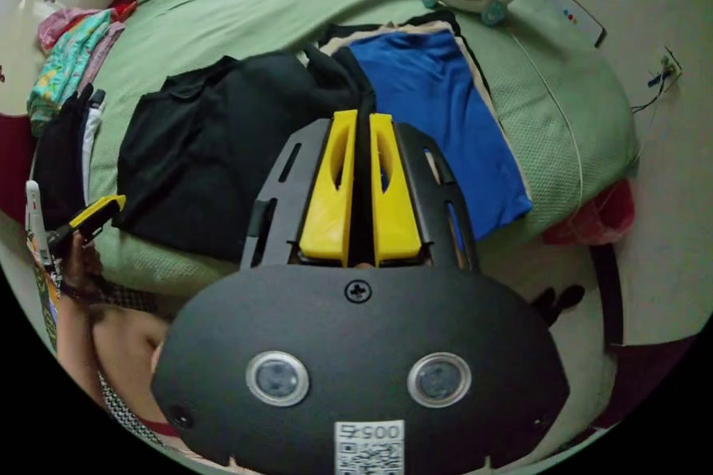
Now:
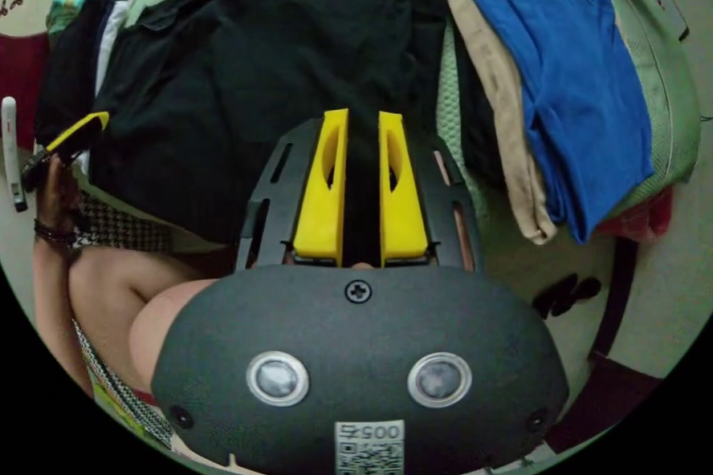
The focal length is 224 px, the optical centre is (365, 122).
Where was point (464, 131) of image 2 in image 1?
hidden
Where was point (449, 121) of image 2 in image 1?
hidden
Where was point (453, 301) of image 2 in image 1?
on the gripper
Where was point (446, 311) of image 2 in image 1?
on the gripper
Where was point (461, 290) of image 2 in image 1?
on the gripper
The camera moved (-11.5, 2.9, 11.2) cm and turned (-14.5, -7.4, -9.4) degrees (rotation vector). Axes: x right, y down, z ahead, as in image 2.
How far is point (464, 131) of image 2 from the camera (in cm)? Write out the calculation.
Same point in image 1: hidden, so can't triangulate
Depth ~ 18.0 cm
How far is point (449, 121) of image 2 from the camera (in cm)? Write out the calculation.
Same point in image 1: hidden, so can't triangulate
Depth ~ 18.8 cm
